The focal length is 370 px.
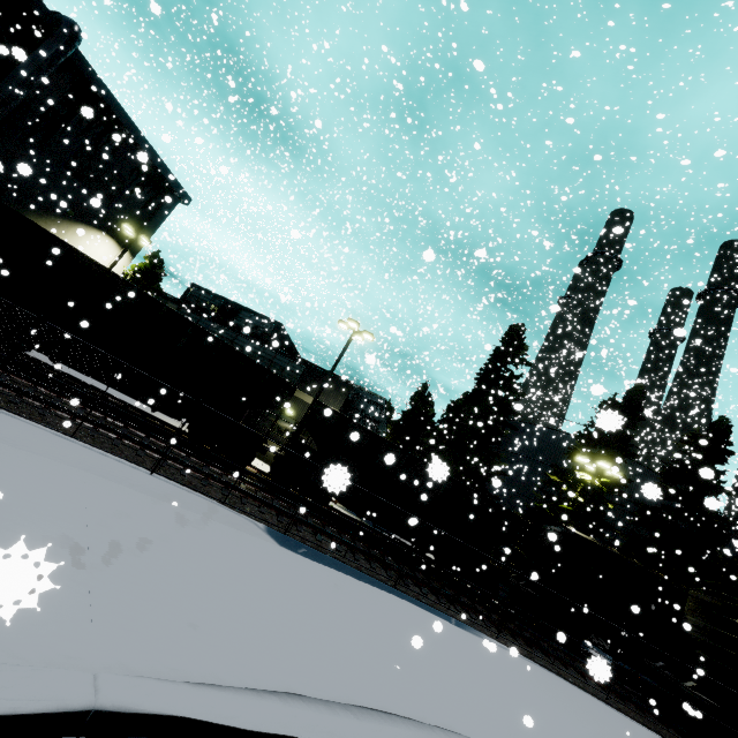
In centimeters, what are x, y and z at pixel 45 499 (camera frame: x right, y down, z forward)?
(-456, 184, 520)

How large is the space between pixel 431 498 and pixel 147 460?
12.2 meters

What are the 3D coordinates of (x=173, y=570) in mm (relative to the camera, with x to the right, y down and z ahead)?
(-2779, 2861, 5246)

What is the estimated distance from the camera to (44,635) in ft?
10.2

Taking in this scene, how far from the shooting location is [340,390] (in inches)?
1043

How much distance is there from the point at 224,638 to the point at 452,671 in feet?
16.9

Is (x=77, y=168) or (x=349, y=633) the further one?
(x=77, y=168)

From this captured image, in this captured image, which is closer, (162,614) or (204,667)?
(204,667)

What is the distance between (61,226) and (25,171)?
86.6ft

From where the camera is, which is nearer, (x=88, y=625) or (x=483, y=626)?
(x=88, y=625)

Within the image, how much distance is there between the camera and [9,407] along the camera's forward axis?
28.0 ft

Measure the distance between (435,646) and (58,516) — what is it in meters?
7.61

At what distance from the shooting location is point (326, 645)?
5.52m

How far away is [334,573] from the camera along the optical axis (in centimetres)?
919

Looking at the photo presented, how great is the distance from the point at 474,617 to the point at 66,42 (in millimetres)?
34439

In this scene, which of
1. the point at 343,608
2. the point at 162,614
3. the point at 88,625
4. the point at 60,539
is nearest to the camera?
the point at 88,625

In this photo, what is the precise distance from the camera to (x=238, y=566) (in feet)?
21.3

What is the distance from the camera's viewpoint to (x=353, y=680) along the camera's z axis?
499 cm

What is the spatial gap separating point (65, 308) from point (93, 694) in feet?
44.5

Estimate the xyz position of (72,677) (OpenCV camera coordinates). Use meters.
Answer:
(-2.30, 2.39, 2.86)

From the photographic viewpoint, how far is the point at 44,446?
7.52 m

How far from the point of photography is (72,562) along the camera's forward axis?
4219 millimetres

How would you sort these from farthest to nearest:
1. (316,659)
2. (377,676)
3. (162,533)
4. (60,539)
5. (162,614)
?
1. (162,533)
2. (377,676)
3. (316,659)
4. (60,539)
5. (162,614)
